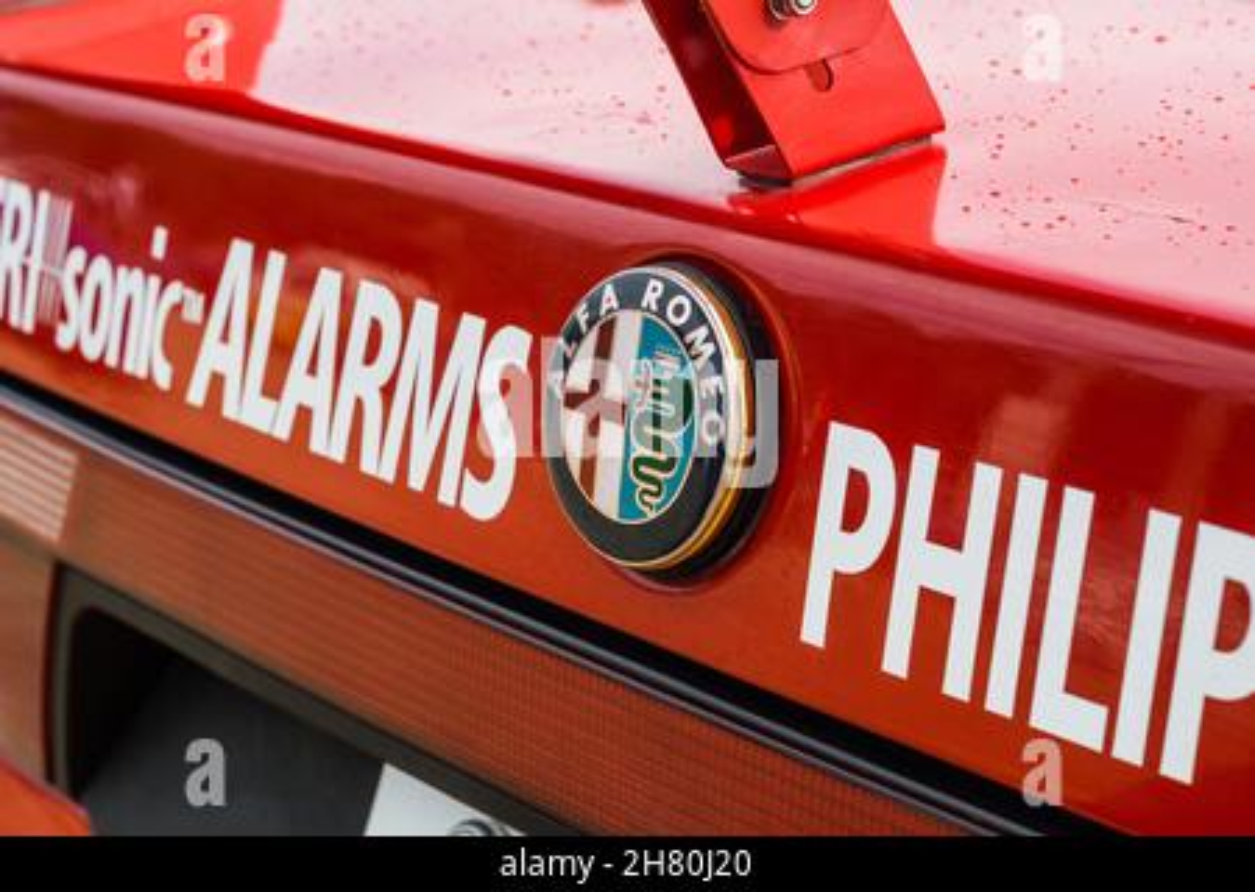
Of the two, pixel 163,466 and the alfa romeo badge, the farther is pixel 163,466.
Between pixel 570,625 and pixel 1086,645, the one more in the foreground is pixel 1086,645.
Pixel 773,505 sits 0.755 meters from the camera.
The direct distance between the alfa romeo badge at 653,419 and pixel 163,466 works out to 0.226 meters.
